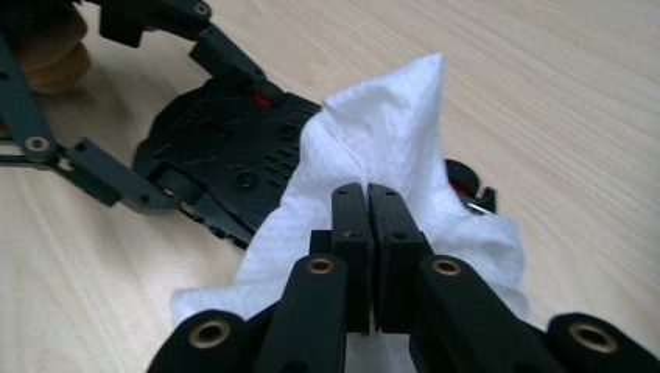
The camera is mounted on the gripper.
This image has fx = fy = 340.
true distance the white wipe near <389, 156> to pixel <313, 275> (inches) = 1.8
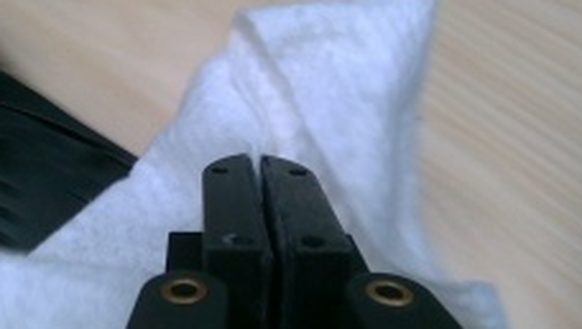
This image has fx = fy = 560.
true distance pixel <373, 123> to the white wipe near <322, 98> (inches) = 0.5
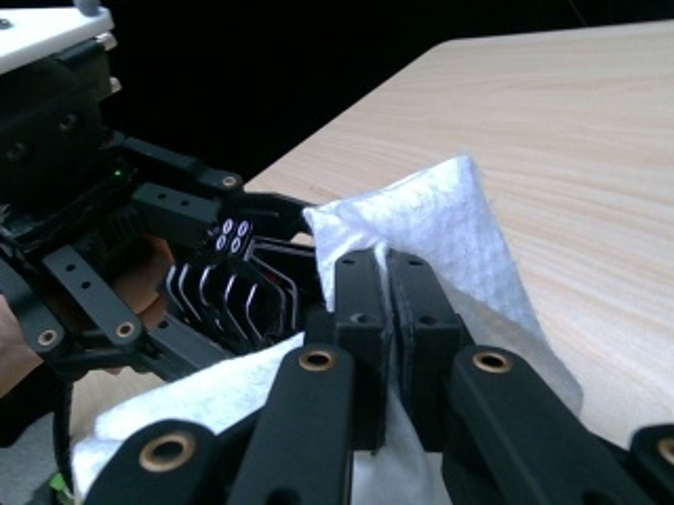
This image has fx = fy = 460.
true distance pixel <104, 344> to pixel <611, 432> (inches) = 7.6
